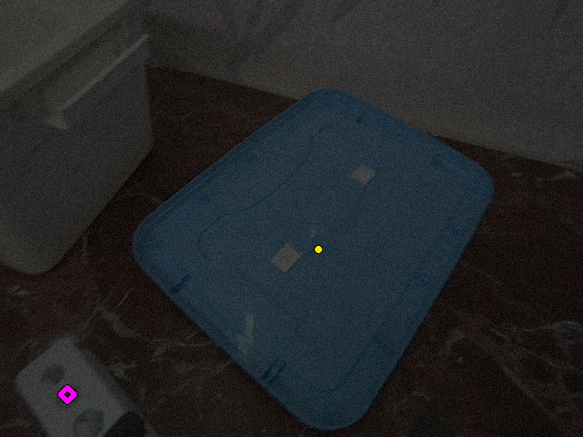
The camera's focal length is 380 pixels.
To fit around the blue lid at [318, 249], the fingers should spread 255 millimetres.
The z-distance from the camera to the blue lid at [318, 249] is 364 millimetres.
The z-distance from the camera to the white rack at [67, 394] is 240 millimetres.
